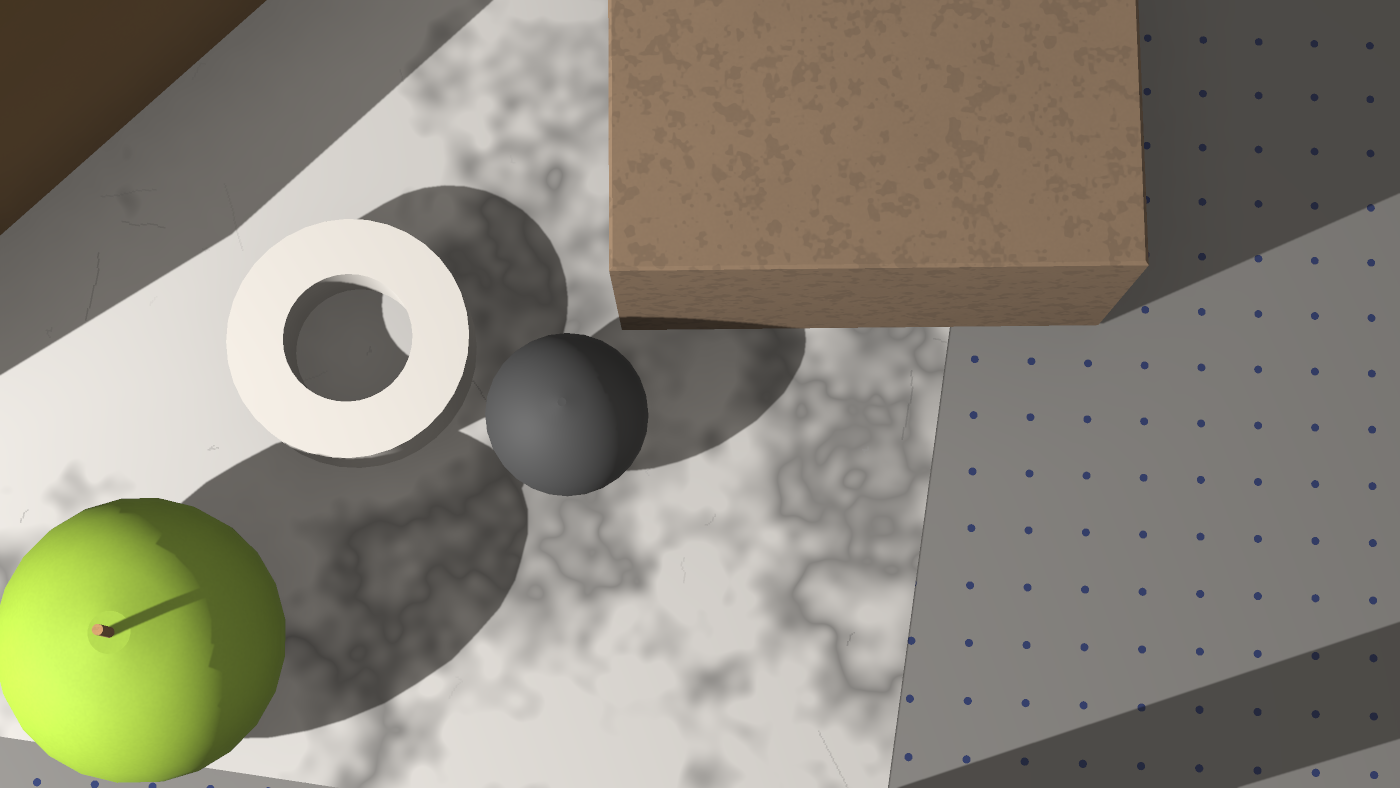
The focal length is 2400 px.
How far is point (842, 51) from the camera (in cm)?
54.4
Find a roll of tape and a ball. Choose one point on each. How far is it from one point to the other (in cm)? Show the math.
Roll of tape: pixel (324, 275), depth ≈ 59.3 cm
Ball: pixel (566, 414), depth ≈ 56.6 cm
Offset across the image ≈ 7.0 cm
Depth offset = 59.3 − 56.6 = 2.7 cm
Distance = √(offset across the image² + depth offset²) = √(7.0² + 2.7²) = 7.5 cm
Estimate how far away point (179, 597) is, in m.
0.541
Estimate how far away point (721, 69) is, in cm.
54.4
